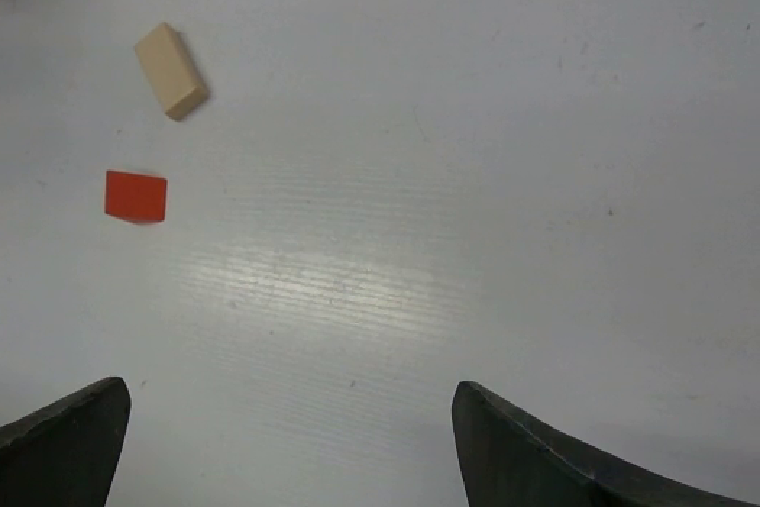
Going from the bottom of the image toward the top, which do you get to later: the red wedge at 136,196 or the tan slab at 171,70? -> The tan slab
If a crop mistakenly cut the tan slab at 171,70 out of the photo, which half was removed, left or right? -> Left
